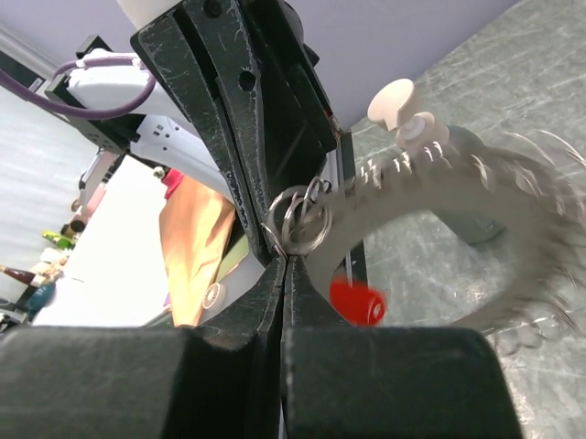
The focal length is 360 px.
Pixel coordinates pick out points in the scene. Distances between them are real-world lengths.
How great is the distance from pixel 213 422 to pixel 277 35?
7.00 inches

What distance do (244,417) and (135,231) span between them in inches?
67.00

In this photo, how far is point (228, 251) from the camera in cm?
87.9

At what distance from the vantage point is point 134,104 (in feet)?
1.17

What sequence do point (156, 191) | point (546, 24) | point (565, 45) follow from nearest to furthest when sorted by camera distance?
1. point (565, 45)
2. point (546, 24)
3. point (156, 191)

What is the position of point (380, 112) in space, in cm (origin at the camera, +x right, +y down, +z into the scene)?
(7.1, -9.3, 31.5)

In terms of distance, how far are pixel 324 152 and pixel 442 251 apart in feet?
1.00

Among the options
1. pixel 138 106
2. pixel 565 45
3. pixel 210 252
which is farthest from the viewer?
pixel 210 252

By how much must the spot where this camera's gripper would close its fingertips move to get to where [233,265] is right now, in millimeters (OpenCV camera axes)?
(-145, 91, 673)

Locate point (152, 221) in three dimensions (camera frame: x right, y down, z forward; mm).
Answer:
(-622, 18, 1516)

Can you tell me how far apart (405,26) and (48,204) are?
113.57 inches

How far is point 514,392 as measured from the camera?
12.45 inches

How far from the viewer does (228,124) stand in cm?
16.3

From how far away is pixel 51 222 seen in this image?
262.7cm

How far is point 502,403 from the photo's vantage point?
3.0 cm

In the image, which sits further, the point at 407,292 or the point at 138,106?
the point at 407,292

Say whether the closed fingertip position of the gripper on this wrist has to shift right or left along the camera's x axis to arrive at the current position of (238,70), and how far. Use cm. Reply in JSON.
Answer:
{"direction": "left", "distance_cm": 2.2}

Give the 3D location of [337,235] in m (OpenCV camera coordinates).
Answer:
(0.017, 0.008, 0.163)

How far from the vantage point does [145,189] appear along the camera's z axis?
1.76m

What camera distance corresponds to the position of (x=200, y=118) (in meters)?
0.17

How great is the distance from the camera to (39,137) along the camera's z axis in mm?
2733

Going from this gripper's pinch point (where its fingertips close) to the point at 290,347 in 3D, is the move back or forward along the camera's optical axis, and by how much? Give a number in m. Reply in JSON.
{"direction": "back", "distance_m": 0.116}

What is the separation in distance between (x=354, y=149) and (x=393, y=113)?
1.371 feet

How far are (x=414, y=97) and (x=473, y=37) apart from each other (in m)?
0.43

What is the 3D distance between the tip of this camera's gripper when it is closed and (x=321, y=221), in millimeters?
26

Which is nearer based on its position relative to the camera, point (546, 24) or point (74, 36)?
point (546, 24)
